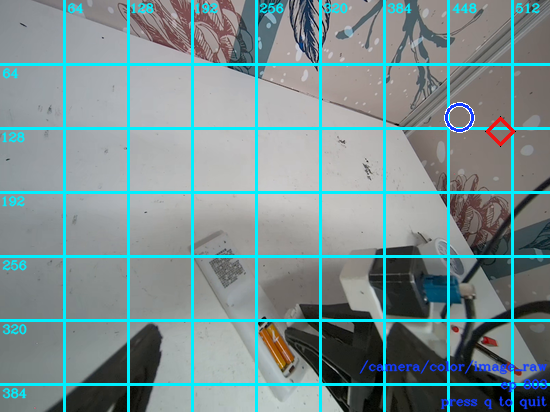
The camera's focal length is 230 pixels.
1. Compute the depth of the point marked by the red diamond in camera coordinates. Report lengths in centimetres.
61.6 centimeters.
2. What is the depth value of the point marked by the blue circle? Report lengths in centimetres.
70.4 centimeters.
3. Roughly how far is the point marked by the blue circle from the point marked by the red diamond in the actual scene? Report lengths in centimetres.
11.6 centimeters.
